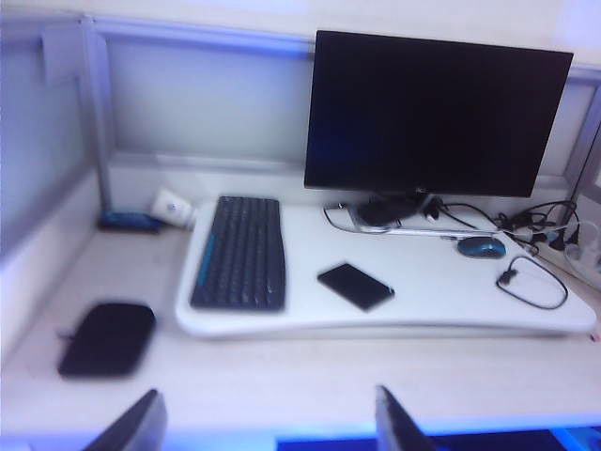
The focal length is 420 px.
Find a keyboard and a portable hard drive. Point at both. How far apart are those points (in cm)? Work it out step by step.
Keyboard: pixel (240, 252), depth ≈ 78.1 cm
Portable hard drive: pixel (355, 287), depth ≈ 73.7 cm
Gap in the image plane ≈ 21.3 cm
Depth gap = 78.1 − 73.7 = 4.4 cm
Total distance = √(gap in the image plane² + depth gap²) = √(21.3² + 4.4²) = 21.7 cm
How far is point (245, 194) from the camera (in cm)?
103.6
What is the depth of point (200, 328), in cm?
62.4
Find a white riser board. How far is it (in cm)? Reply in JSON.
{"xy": [422, 315], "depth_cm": 70.2}
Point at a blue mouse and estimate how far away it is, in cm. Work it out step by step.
Pixel: (482, 246)
Edge pixels: (457, 248), (505, 248)
Apparent span = 505 − 457 = 48 px
True span ≈ 9.6 cm
Distance = focal length × true span ÷ apparent span = 420 × 9.6 ÷ 48 = 84.0 cm
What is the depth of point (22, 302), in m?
0.634
